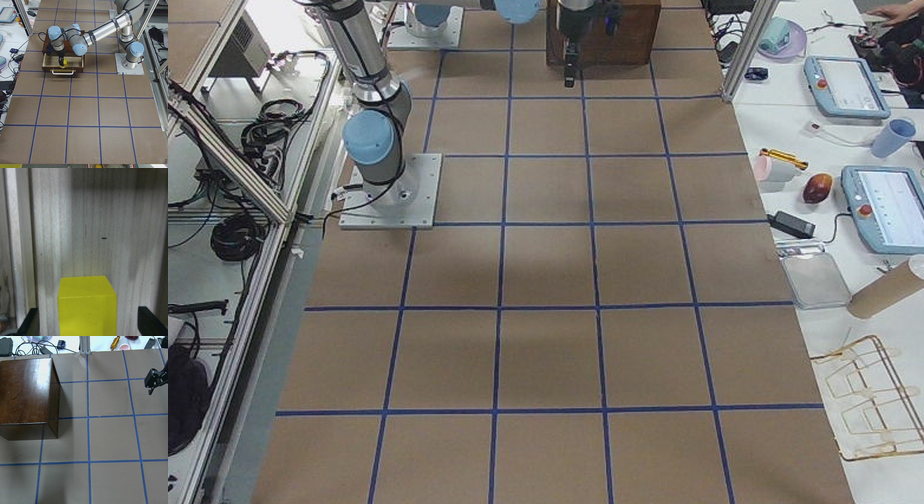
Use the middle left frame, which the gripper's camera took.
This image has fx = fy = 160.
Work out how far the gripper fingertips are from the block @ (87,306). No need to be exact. 3 cm
